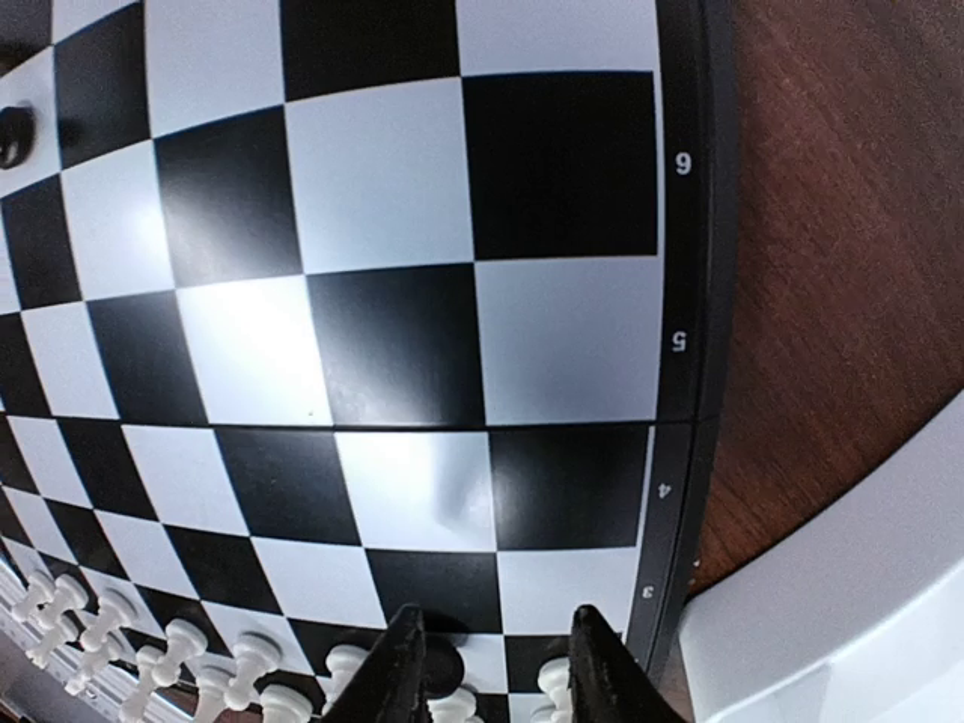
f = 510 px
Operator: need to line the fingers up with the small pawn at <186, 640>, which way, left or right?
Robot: Left
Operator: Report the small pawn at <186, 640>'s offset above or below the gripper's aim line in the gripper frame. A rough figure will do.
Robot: 5 cm down
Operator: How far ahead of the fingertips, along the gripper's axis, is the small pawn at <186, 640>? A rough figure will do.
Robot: Roughly 2 cm
